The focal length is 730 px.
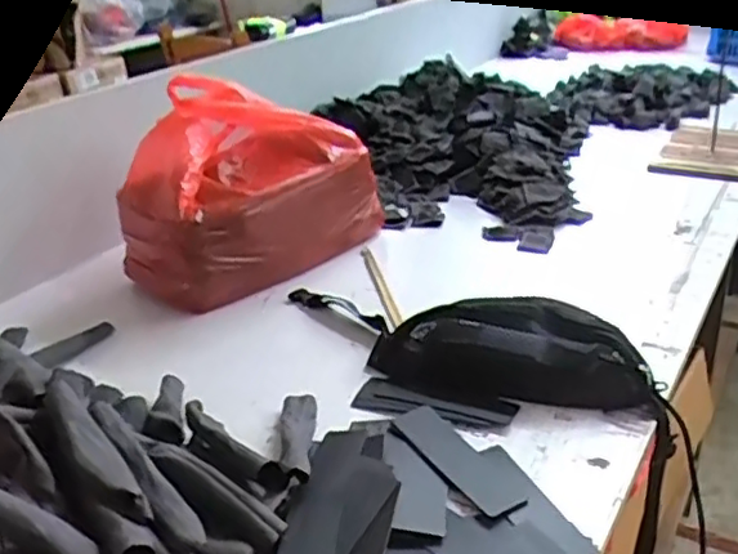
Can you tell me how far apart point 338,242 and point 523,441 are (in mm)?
522

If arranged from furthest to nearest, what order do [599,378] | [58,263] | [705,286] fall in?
[58,263]
[705,286]
[599,378]

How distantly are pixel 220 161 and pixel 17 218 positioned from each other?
43.2cm

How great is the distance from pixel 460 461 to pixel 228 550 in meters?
0.225

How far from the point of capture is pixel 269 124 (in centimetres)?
103.1

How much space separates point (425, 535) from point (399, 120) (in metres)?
0.968

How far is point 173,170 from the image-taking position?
0.933 meters

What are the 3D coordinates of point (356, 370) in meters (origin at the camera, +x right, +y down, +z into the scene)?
(-0.015, 0.106, 0.834)

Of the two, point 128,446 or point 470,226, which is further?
point 470,226

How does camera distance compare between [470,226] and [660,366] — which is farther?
[470,226]

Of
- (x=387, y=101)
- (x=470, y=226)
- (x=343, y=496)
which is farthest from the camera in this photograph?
(x=387, y=101)

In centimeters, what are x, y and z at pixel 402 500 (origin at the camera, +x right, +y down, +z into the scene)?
(2.9, 19.4, 63.6)

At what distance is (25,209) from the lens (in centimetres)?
122.8

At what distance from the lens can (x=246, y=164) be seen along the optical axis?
41.72 inches

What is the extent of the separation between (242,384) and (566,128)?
884mm

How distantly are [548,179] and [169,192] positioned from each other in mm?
621

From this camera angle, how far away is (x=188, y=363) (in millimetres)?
860

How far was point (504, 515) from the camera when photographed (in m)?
0.624

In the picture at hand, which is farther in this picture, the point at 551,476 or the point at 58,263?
the point at 58,263

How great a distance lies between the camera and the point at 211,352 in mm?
888

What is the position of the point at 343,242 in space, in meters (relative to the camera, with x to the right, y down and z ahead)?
(-0.040, -0.054, 1.149)

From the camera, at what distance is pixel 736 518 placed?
5.254 feet

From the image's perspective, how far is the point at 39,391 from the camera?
64.5 centimetres
